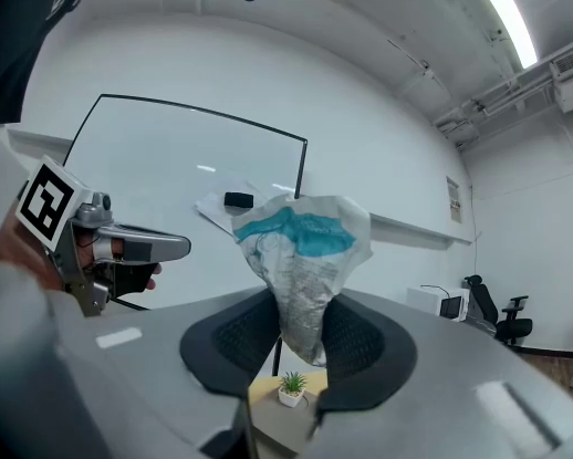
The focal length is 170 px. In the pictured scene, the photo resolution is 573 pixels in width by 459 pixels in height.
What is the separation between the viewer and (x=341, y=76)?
1186 millimetres

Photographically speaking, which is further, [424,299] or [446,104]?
[446,104]

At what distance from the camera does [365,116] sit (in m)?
1.205

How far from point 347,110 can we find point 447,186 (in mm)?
1720

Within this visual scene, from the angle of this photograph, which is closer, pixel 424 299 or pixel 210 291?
pixel 210 291

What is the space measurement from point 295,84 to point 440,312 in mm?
1969

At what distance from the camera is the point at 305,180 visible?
0.958 metres

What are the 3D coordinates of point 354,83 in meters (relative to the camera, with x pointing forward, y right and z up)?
(1.232, 0.666, 1.478)

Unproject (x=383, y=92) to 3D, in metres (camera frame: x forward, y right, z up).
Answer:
(1.370, 1.110, 1.595)

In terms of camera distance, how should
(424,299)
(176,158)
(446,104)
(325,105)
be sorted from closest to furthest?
(176,158), (424,299), (325,105), (446,104)

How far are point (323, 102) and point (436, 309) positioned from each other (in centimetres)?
172.4

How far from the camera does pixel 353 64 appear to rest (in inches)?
50.75

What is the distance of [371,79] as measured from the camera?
4.397 ft

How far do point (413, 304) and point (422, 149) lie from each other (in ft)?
5.596

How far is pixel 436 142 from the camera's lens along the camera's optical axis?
1632 millimetres

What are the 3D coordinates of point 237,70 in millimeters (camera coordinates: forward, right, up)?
(880, -390, 1128)

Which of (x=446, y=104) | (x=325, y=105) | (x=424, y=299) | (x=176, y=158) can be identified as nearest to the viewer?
(x=176, y=158)

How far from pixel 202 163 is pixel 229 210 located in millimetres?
235

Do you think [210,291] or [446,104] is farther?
[446,104]

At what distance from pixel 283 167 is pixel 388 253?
119.4cm

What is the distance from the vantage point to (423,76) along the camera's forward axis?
100.4cm

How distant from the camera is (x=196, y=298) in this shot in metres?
0.602

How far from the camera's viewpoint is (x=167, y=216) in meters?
0.589
